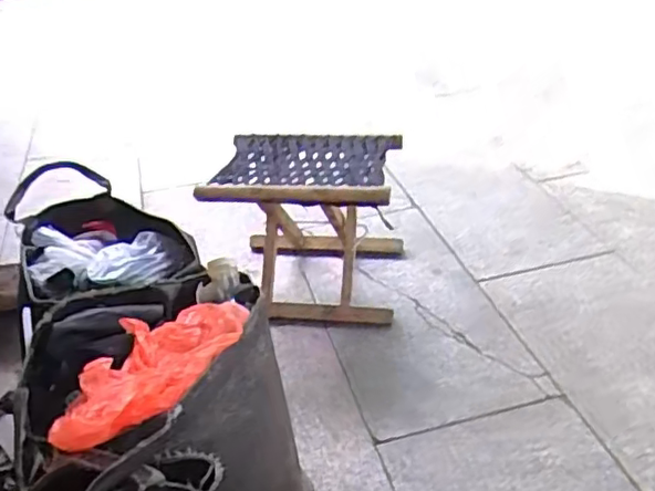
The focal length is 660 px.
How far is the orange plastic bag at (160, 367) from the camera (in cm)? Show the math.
Opposite edges: (205, 303), (62, 451)
True size ≈ 23.0 cm
Apparent size = √((205 - 62)² + (451 - 303)²) = 206 px
Distance from the camera = focal length × true size / apparent size = 660 × 23.0 / 206 = 73.7 cm
